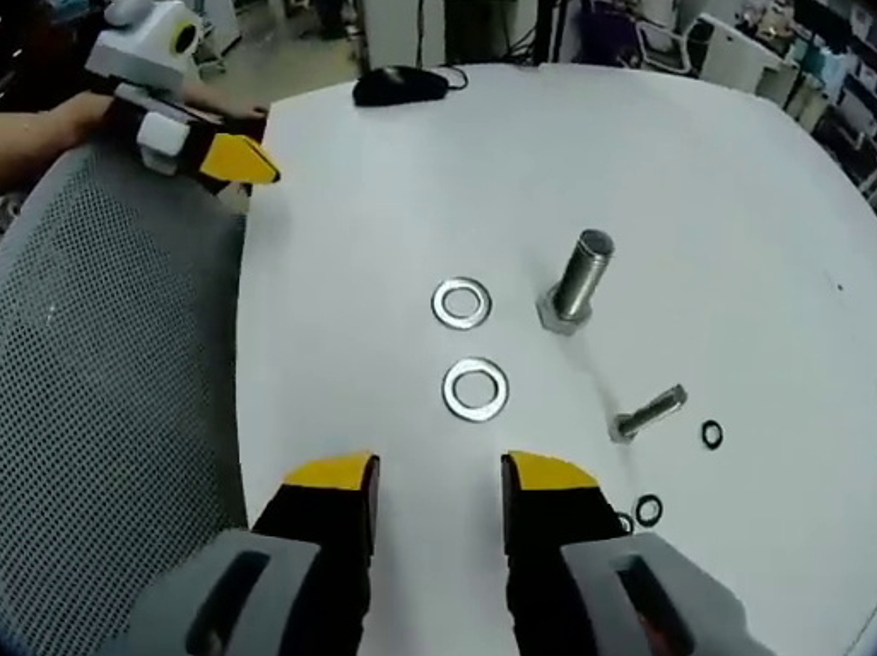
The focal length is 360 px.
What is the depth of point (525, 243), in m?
0.24
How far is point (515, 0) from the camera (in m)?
1.35
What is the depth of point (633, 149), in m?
0.31
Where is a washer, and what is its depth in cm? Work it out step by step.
Location: (469, 366)
Edge pixels: (475, 357), (475, 421)
Apparent size = 421 − 357 = 64 px
Physical size ≈ 3.5 cm
Distance from the camera = focal length × physical size / apparent size = 360 × 3.5 / 64 = 19.7 cm
